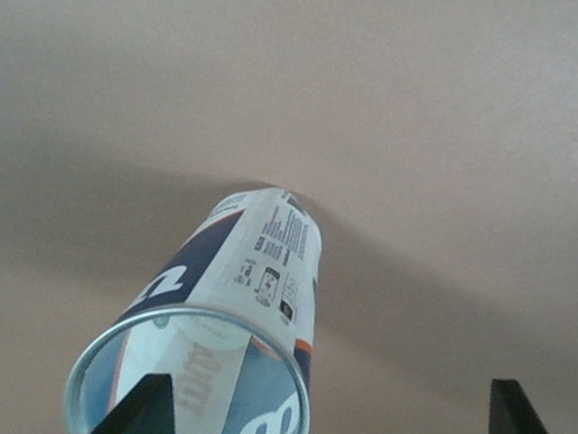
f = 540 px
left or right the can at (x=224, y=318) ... left
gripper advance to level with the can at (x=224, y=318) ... 2.5 cm
